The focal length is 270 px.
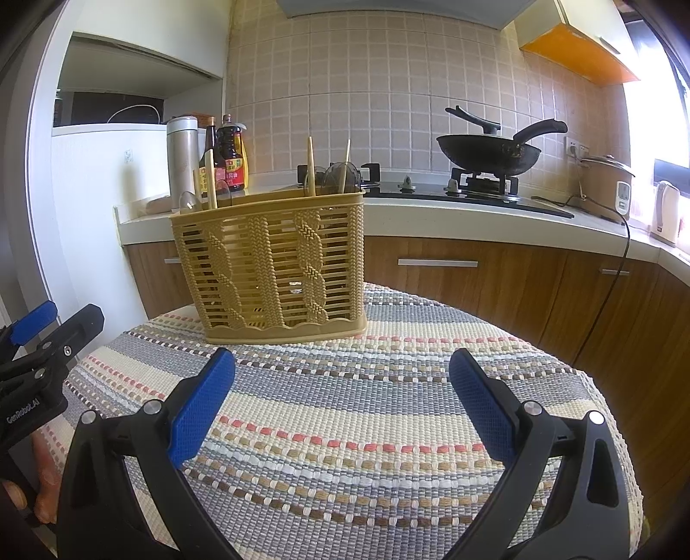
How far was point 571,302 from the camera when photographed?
1.461ft

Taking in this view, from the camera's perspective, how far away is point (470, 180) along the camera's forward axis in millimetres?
657

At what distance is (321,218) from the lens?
219 millimetres

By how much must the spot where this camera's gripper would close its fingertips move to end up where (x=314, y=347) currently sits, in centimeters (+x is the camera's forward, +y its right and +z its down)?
(13.3, -3.1, 3.2)

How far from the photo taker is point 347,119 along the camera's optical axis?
0.85 m

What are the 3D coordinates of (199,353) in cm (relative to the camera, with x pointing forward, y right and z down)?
(25.2, -15.8, 8.0)

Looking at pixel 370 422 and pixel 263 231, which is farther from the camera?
pixel 263 231

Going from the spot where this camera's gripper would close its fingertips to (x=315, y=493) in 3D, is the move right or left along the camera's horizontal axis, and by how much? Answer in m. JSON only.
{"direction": "left", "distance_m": 0.019}

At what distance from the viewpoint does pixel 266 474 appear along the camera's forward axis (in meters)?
0.14

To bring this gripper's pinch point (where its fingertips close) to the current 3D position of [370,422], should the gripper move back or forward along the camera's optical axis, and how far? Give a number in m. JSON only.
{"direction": "forward", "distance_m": 0.050}

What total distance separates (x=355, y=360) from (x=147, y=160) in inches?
28.57

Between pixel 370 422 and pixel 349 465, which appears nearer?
pixel 349 465

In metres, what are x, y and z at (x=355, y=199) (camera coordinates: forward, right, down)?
(0.216, 0.009, -0.068)

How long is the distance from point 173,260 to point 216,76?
82.5 centimetres

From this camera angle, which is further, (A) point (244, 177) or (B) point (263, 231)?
(A) point (244, 177)

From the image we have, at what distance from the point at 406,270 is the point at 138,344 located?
1.408 ft

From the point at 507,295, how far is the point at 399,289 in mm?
228

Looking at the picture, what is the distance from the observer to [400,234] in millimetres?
411

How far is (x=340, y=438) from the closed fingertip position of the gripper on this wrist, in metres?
0.09

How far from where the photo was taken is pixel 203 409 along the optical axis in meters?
0.08

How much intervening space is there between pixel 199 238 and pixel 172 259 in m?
0.35

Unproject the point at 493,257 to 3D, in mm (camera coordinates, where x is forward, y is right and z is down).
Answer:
(423, 270, -41)

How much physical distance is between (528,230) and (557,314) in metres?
0.25

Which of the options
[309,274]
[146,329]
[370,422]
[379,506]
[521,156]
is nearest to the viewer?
[379,506]

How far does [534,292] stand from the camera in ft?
1.47

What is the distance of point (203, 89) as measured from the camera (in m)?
0.78

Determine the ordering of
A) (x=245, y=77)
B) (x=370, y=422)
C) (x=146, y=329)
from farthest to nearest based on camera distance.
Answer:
(x=245, y=77) → (x=146, y=329) → (x=370, y=422)
